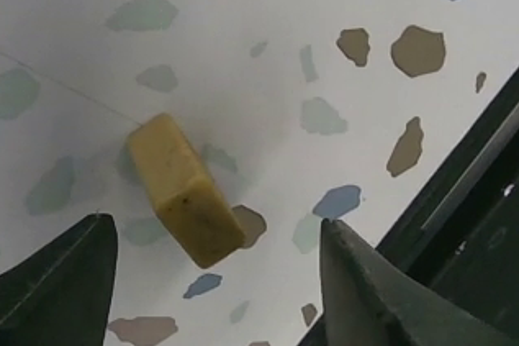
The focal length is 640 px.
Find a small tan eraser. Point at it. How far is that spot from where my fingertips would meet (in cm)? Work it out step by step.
Where the fingertips would meet: at (215, 227), depth: about 14.8 cm
Small tan eraser: at (192, 207), depth: about 13.2 cm
Ahead = object depth - fingertip depth = 13.2 - 14.8 = -1.6 cm
Right of the fingertips: about -0.4 cm
Down from the fingertips: about -0.7 cm
Distance = sqrt(ahead^2 + right^2 + down^2) = sqrt((-1.6)^2 + (-0.4)^2 + (-0.7)^2) = 1.8 cm
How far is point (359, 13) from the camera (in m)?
0.164
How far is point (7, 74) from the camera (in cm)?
13.9
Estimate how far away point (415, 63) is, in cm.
17.8
